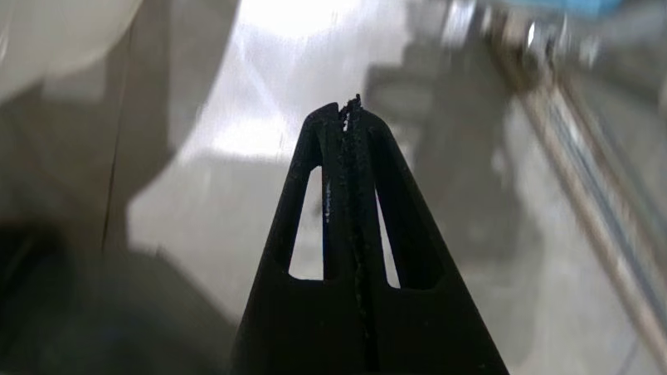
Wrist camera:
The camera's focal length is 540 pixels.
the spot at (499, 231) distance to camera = 574 millimeters
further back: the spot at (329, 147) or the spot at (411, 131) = the spot at (411, 131)
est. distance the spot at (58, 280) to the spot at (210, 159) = 193 millimeters
